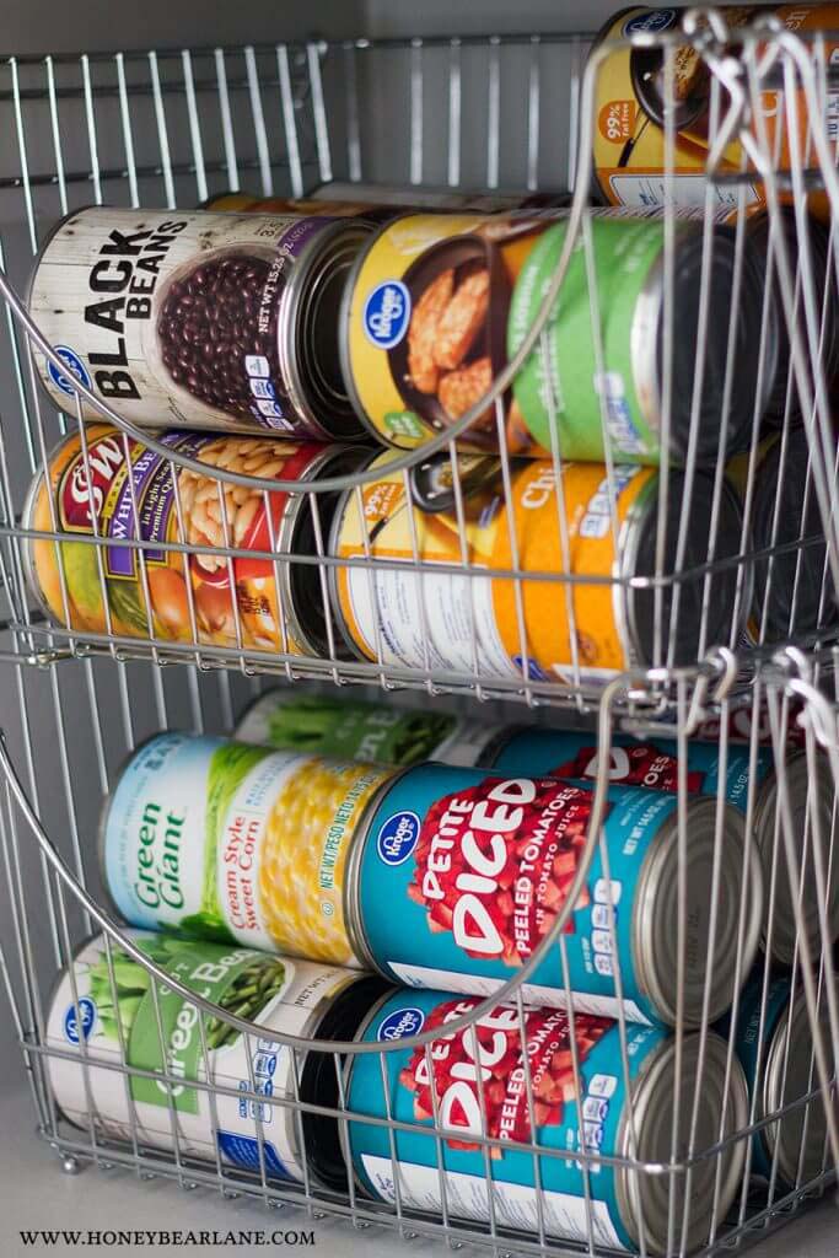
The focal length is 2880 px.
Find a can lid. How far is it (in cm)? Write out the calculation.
Position in the image: (713, 343)
Edges: (710, 463), (715, 226)
Apparent size = √((715 − 710)² + (463 − 226)²) = 237 px
Physical size ≈ 6.9 cm
Depth = focal length × physical size / apparent size = 2880 × 6.9 / 237 = 83.8 cm
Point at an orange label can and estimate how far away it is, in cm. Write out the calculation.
Position in the image: (527, 573)
Edges: (331, 576), (735, 569)
Apparent size = √((735 − 331)² + (576 − 569)²) = 404 px
Physical size ≈ 12.1 cm
Depth = focal length × physical size / apparent size = 2880 × 12.1 / 404 = 86.3 cm
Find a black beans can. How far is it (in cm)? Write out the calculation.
Position in the image: (200, 317)
Edges: (30, 295), (335, 337)
Apparent size = √((335 − 30)² + (337 − 295)²) = 308 px
Physical size ≈ 9.9 cm
Depth = focal length × physical size / apparent size = 2880 × 9.9 / 308 = 92.6 cm
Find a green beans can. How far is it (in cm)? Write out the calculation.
Position in the image: (203, 1052)
Edges: (47, 1022), (335, 1082)
Apparent size = √((335 − 47)² + (1082 − 1022)²) = 294 px
Physical size ≈ 10.1 cm
Depth = focal length × physical size / apparent size = 2880 × 10.1 / 294 = 98.9 cm
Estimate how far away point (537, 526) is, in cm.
85.7
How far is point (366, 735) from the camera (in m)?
1.088
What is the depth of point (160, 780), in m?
1.020
